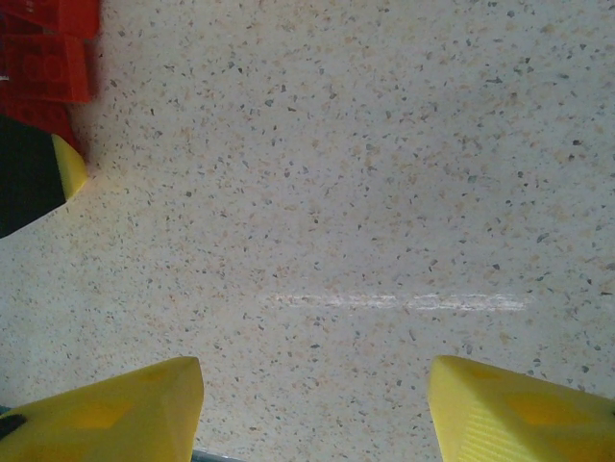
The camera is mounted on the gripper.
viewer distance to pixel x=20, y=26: 196 mm
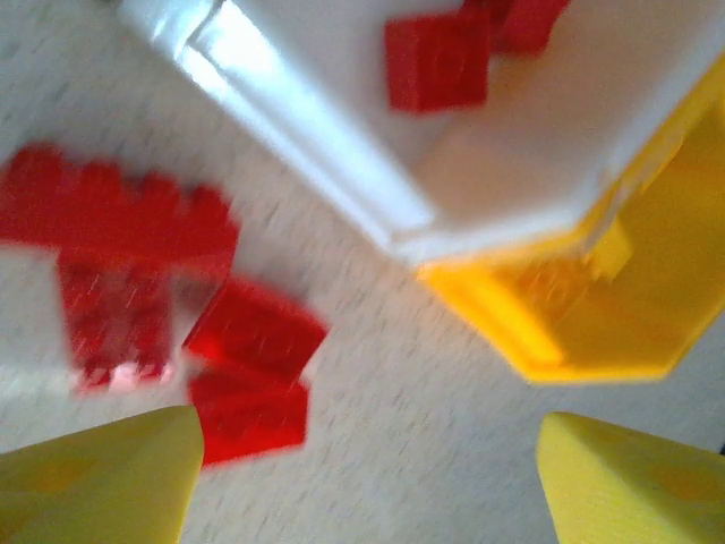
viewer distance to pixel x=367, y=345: 220 mm
